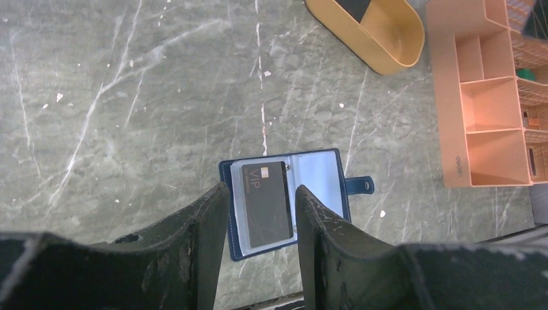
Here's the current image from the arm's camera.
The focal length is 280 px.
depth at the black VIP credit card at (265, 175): 11.8 inches.
